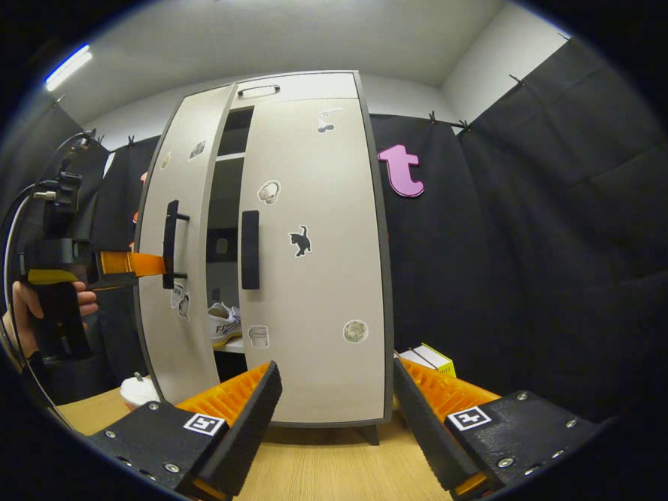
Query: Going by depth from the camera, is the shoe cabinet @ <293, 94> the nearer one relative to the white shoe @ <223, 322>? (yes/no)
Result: no
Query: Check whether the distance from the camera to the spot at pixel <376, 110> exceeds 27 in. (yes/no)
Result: yes
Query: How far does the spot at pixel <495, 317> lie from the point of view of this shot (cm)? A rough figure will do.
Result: about 78 cm
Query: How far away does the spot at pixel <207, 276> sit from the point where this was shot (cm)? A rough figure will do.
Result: about 73 cm
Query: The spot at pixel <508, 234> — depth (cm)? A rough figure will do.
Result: about 75 cm
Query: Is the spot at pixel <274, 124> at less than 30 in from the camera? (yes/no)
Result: yes
